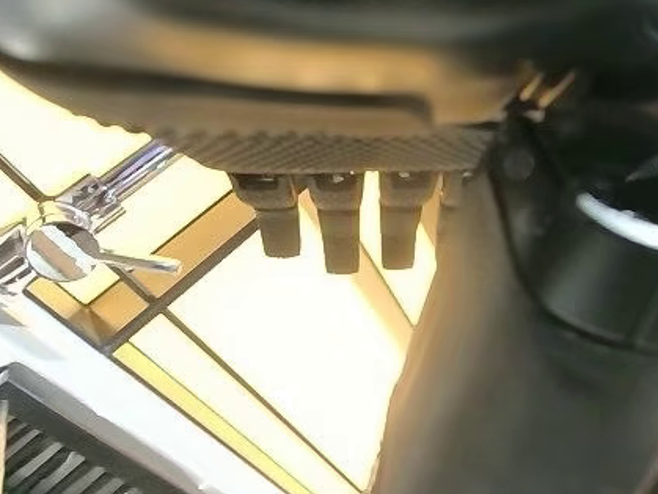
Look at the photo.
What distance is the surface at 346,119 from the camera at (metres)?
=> 0.067m
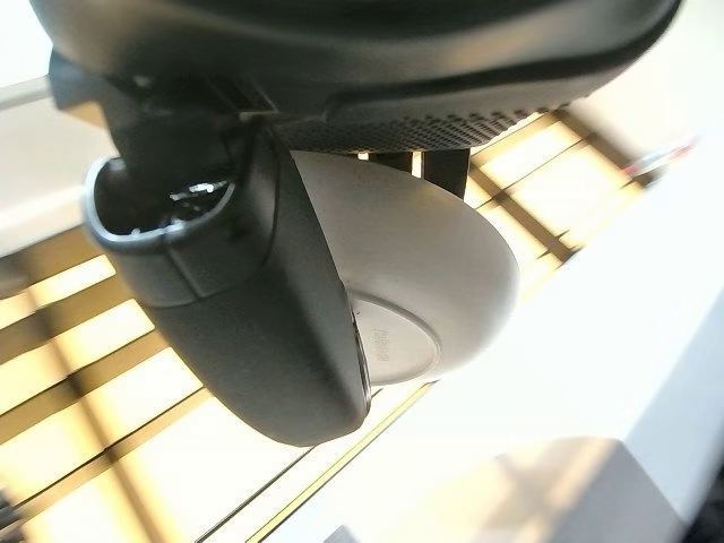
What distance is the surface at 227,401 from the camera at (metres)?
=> 0.083m
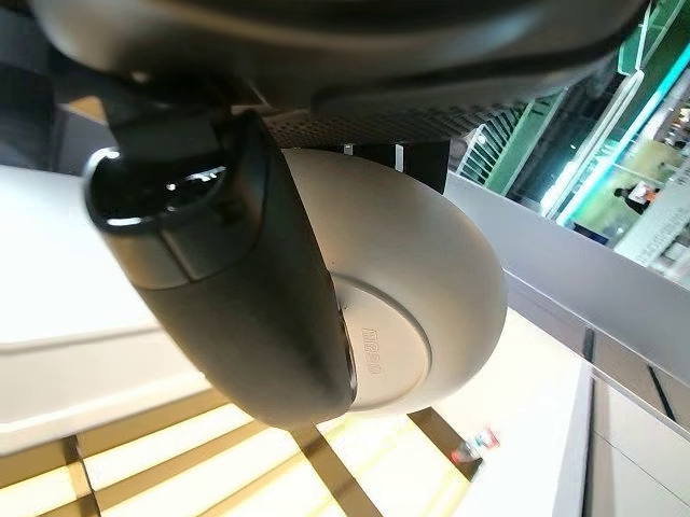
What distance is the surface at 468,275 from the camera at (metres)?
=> 0.115m
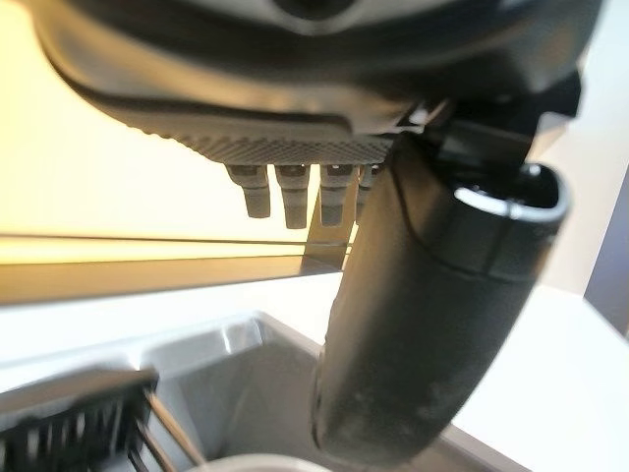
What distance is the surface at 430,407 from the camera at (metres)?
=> 0.065m
